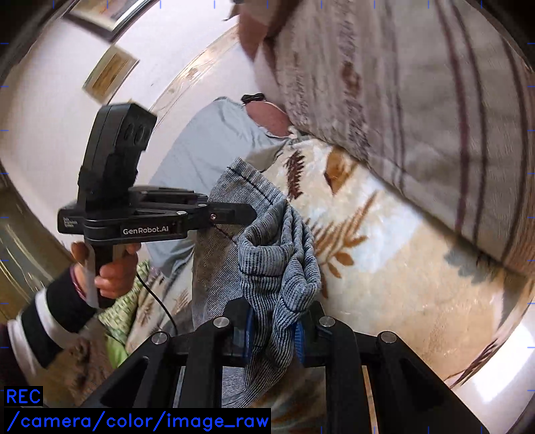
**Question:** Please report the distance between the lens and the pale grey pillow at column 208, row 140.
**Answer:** 23.9 inches.

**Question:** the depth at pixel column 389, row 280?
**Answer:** 5.0 inches.

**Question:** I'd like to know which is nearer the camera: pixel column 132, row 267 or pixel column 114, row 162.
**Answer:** Pixel column 114, row 162.

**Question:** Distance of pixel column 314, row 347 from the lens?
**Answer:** 2.7 inches.

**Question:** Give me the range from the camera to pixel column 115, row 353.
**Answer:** 20.6 inches.

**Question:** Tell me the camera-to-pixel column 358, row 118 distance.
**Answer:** 7.5 inches.

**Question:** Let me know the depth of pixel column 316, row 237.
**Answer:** 8.8 inches.

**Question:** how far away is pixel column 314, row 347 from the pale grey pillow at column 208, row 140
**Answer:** 26.4 inches.

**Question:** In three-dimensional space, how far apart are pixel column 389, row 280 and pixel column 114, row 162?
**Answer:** 8.7 inches.

